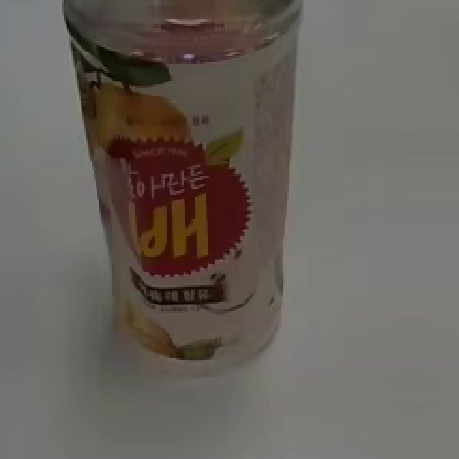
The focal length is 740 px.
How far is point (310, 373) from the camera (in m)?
0.29
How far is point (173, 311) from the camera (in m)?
0.26
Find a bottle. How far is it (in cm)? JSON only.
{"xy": [182, 0], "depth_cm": 17.8}
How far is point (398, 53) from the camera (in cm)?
45.4
